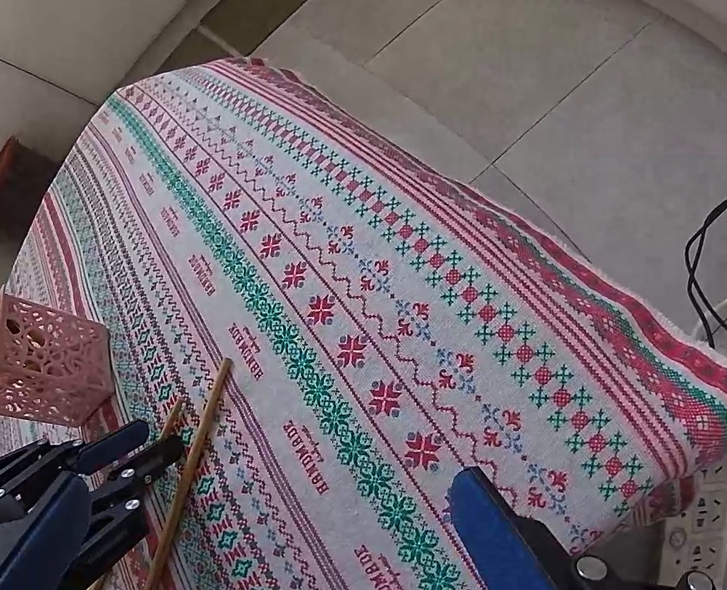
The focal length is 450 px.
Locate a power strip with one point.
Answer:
(701, 533)

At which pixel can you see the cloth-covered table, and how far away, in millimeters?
[425, 308], 194 millimeters

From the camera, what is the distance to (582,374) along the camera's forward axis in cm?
15.4

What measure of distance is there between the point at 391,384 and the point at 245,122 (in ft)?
0.74

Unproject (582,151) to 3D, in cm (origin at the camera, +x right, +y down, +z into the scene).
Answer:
(25.3, -16.5, 44.6)

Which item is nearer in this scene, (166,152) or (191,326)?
(191,326)

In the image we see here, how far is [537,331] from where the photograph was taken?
167 mm

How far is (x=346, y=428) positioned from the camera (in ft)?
0.64

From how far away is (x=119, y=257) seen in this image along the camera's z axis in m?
0.35

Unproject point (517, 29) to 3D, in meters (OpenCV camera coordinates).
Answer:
(0.236, -0.378, 0.530)

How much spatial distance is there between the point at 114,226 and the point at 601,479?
0.42 m

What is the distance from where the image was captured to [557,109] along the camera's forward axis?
47.4 cm

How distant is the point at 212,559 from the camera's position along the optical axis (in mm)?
208

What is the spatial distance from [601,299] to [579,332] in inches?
1.24

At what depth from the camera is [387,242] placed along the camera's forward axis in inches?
8.42

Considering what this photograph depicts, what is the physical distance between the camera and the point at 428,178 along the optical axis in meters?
0.24

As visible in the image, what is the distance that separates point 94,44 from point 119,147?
0.82 m

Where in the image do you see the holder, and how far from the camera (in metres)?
(47, 366), 0.253 metres

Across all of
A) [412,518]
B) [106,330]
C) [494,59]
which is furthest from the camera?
[494,59]

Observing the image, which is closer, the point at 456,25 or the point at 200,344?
the point at 200,344
